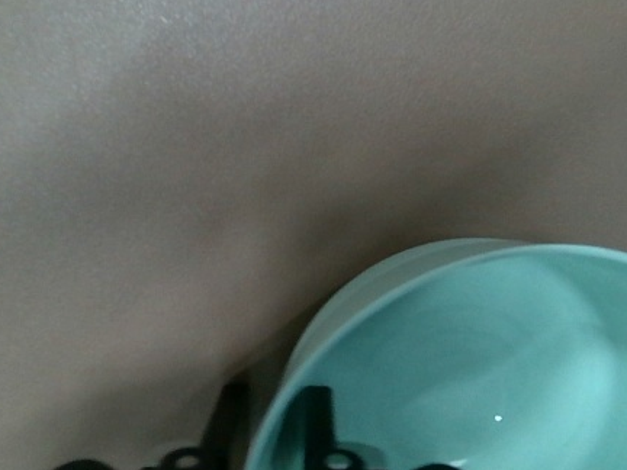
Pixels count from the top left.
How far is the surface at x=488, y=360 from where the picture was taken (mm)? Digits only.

162

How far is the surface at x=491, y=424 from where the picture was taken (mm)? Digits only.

169

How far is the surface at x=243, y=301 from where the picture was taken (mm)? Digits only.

151

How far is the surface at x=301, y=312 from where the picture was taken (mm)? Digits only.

154

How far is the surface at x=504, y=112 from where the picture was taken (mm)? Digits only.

144

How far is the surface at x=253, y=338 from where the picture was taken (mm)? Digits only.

154

